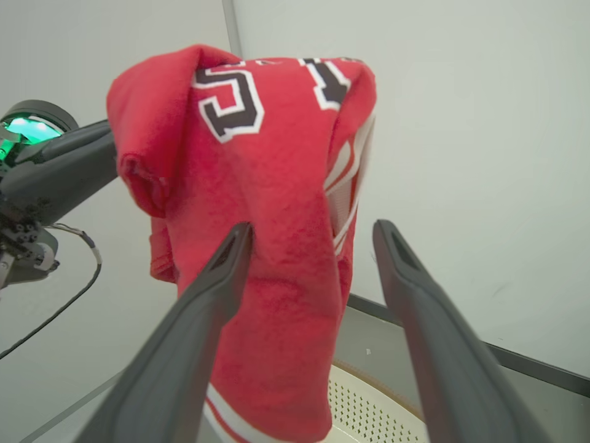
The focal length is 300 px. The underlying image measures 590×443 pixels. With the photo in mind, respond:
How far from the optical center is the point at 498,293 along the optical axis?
52.4 centimetres

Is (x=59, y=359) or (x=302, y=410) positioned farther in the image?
(x=59, y=359)

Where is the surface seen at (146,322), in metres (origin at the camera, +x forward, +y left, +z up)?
(0.627, 0.307, -0.209)

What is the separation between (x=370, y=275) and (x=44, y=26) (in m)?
0.732

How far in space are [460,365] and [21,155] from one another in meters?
0.174

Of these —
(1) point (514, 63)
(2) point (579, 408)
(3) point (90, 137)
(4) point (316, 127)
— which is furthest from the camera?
(2) point (579, 408)

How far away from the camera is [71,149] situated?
120 millimetres

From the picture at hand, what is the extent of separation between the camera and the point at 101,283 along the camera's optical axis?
553 mm

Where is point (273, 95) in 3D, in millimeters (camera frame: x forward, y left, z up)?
(88, 6, 36)

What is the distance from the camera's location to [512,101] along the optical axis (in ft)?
1.357

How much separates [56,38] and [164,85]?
523 mm

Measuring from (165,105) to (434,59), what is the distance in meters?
0.493

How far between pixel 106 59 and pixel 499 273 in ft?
2.465

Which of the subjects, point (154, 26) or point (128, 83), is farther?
point (154, 26)

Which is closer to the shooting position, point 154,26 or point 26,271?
point 26,271

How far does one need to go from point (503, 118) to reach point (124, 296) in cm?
71.4

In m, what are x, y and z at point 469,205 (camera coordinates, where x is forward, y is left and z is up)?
(0.503, -0.293, 0.026)

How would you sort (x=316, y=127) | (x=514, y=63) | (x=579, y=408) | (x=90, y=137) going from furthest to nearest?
(x=579, y=408), (x=514, y=63), (x=90, y=137), (x=316, y=127)

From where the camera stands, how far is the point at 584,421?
0.490 meters

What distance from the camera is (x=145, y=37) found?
520 millimetres

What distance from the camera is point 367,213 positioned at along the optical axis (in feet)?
2.108

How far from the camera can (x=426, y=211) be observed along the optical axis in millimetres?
556

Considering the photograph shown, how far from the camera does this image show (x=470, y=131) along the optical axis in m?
0.462
